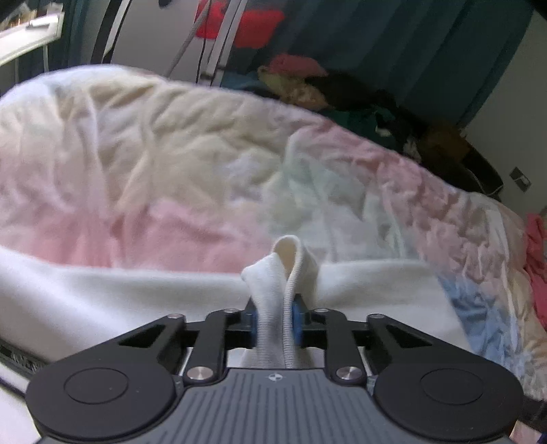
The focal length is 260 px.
<question>If you measured from the camera, would the surface at <459, 204> or the surface at <244, 99> be closer? Answer in a sentence.</question>
<answer>Looking at the surface at <459, 204> and the surface at <244, 99>, what sits nearer the lens is the surface at <244, 99>.</answer>
<question>Distance of the surface at <338, 326> from camera < 5 centimeters? Return a boolean.</question>
<answer>False</answer>
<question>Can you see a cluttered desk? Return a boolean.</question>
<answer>False</answer>
